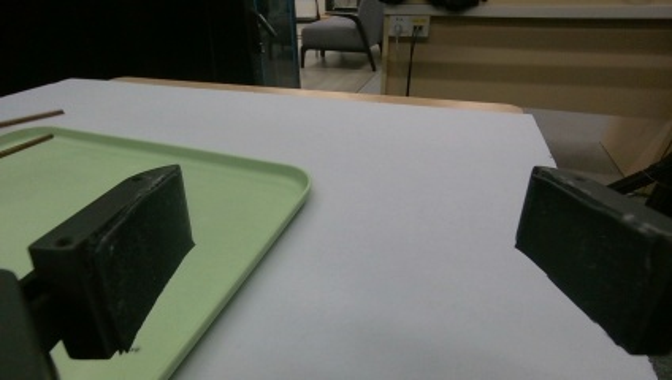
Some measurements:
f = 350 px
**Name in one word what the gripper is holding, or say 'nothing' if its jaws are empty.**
Nothing

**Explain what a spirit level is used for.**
A spirit level is used to check whether a surface is perfectly horizontal or vertical.

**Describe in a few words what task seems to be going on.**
Possibly handling chopsticks on a tray

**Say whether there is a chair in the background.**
Yes, a grey chair.

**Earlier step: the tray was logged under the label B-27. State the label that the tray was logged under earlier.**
The tray was logged under the label B-27.

**Do you think the spot seen at (357, 214) or the spot at (585, 345) is closer to the camera?**
the spot at (585, 345)

